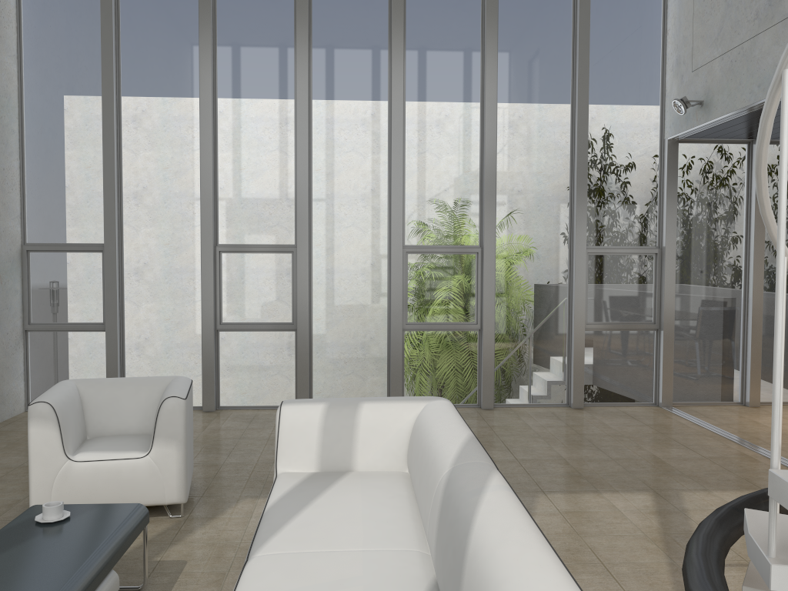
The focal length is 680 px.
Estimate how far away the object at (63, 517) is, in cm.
281.1
